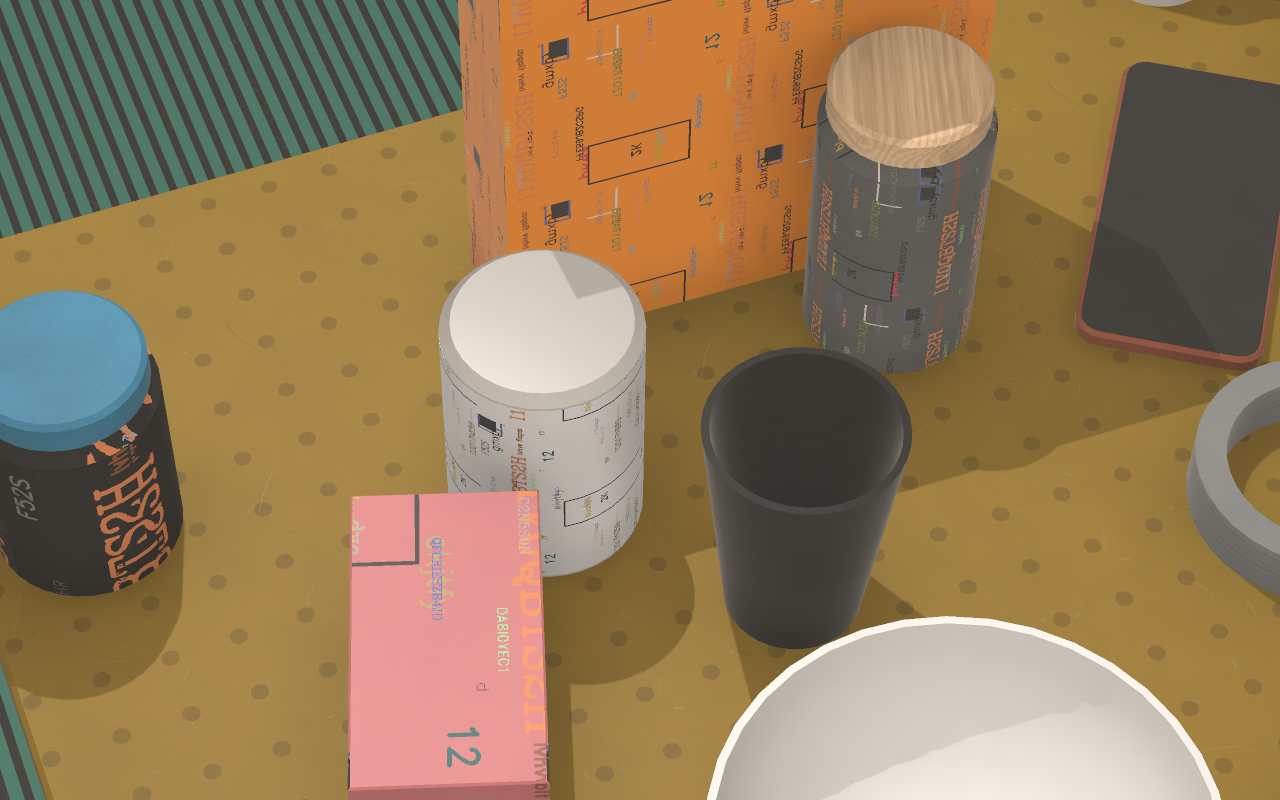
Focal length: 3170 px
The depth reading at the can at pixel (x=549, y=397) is 1.11 meters.
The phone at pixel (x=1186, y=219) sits 1.30 meters from the camera.
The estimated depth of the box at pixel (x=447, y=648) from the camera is 1.08 meters.
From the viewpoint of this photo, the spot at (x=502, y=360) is 1.12 meters away.
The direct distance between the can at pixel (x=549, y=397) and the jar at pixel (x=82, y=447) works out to 0.17 meters.
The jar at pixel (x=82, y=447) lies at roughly 1.12 meters from the camera.
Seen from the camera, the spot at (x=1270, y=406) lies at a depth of 1.23 meters.
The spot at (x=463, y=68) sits 1.20 meters from the camera.
